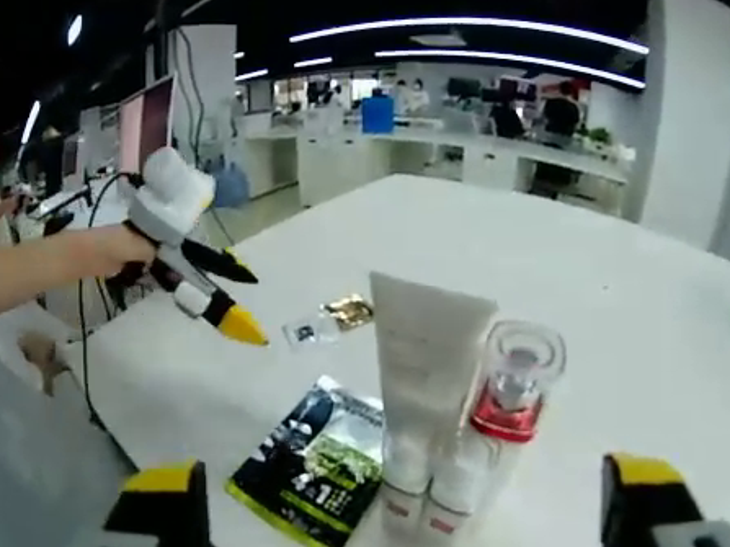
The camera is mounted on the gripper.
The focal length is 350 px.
(1) How far from the tall white tube at pixel (427, 384) is the green-and-black packet at pixel (309, 464) (inches)? No need to be exact. Number only.
Solution: 6
(2) How much farther off is the green-and-black packet at pixel (309, 464) than the red collar at pixel (515, 397) (inches)? No need to be exact. Number only.
Solution: 4
(3) Under 20 inches from the camera, pixel (152, 170)?
Solution: Yes.
(4) Estimate the distance between the camera and the tall white tube at pixel (427, 384). Measure in inches. No need to be exact. Number only.
Solution: 6
(5) How far is pixel (681, 224) away from the red collar at pixel (515, 397) (inches)? No need to be exact. Number only.
Solution: 111
(6) Could you estimate how far pixel (389, 335) is from the camera (inches)? No need to be exact. Number only.
Solution: 6
(7) Please estimate how far pixel (152, 170) lies from pixel (280, 177). Measure in inches. No need to be exact. Number only.
Solution: 150
